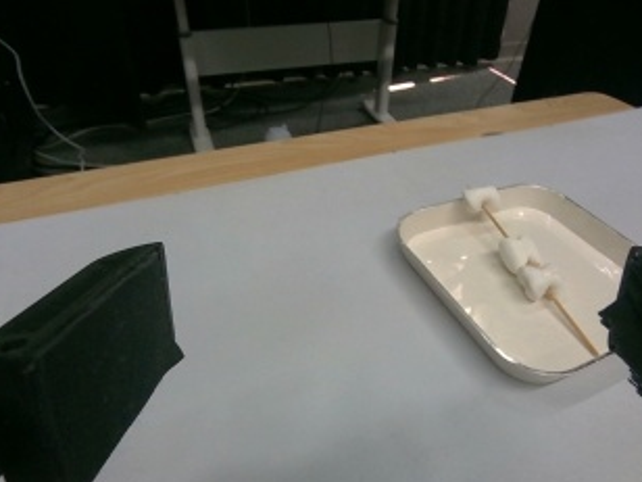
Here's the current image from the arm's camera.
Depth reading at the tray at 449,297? roughly 0.261 m
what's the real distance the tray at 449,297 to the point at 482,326 roughly 0.028 m
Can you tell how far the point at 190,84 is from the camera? roughly 1.583 m
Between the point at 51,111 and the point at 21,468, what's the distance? roughly 1.820 m
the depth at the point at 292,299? roughly 0.284 m
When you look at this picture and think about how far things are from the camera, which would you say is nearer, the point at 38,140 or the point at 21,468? the point at 21,468
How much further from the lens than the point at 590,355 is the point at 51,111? roughly 1.340 m
